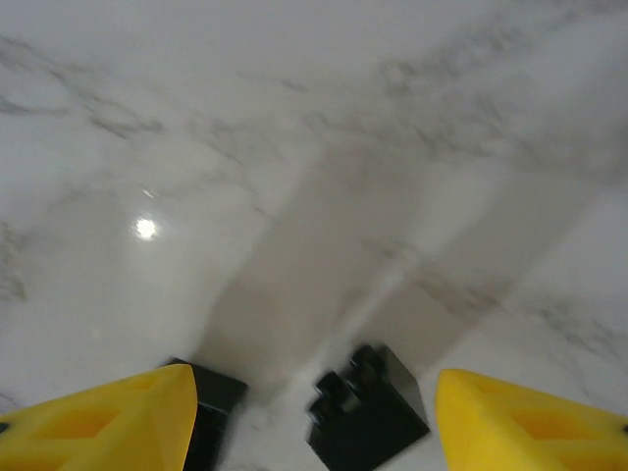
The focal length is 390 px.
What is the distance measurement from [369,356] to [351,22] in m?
0.112

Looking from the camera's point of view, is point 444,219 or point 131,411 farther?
point 444,219

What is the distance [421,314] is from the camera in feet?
0.445

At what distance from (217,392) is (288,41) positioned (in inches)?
4.84

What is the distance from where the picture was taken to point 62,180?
15.0 cm

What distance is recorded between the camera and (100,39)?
0.142m

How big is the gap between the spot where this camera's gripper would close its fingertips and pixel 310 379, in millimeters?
53

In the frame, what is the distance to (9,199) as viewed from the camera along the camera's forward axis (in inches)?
6.06

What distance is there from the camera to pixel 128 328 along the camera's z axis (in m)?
0.152

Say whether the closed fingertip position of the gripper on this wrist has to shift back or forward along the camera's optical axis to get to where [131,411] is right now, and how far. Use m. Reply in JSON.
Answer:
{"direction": "back", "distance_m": 0.025}

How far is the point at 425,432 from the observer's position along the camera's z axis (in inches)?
4.23

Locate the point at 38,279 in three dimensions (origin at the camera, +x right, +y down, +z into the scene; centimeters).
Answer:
(-11.2, 1.6, 15.6)

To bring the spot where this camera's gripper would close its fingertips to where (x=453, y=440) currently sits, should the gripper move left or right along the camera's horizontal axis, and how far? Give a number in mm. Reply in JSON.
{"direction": "right", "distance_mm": 30}

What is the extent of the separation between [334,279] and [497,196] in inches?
2.43

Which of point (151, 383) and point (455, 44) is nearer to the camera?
point (151, 383)

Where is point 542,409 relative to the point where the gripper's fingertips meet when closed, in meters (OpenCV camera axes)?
(0.041, -0.005, -0.023)

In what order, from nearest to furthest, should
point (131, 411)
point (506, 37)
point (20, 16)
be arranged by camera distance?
point (131, 411)
point (506, 37)
point (20, 16)

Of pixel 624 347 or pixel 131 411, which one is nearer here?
pixel 131 411

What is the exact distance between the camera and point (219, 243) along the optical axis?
14.3 cm

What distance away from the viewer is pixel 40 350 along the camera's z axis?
159 mm

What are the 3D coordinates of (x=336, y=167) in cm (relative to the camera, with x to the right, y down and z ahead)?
(0.8, -2.5, 13.5)

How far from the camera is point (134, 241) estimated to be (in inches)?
5.82

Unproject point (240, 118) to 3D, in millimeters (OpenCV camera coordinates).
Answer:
(-26, -43, 138)

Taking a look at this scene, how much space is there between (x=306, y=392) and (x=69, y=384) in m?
0.100

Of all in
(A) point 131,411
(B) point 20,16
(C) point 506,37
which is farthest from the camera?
(B) point 20,16

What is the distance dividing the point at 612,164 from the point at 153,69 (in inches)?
6.30
